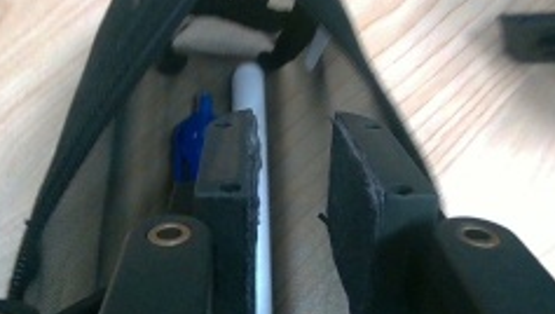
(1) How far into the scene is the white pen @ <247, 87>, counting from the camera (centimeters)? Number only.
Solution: 19.8
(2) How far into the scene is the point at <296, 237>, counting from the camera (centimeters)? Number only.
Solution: 19.2
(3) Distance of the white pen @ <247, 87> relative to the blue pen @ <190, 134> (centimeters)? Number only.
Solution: 2.8
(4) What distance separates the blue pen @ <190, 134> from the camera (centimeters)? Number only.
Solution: 19.3
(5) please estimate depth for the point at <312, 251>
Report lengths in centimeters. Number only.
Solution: 19.1
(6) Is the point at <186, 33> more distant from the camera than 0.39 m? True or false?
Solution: False
